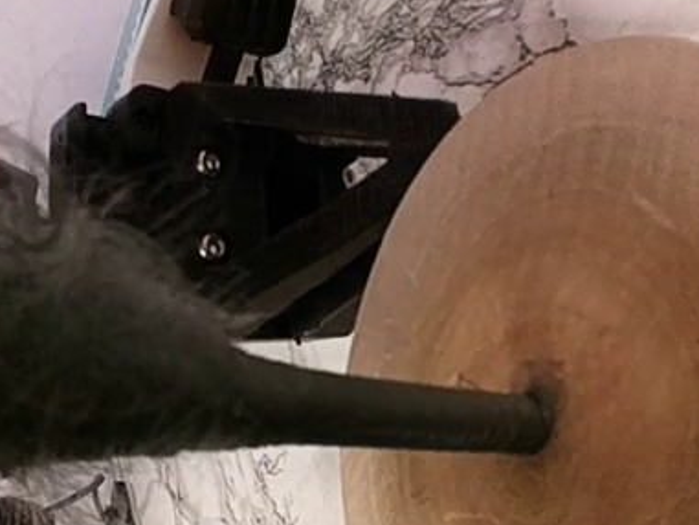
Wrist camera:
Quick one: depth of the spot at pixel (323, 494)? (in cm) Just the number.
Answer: 22.7
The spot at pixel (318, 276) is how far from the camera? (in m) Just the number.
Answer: 0.144
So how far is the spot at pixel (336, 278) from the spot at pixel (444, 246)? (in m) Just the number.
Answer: 0.061
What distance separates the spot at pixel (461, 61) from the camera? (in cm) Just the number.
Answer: 19.9
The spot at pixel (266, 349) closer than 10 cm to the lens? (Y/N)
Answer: N
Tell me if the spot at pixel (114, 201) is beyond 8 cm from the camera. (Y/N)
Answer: Y
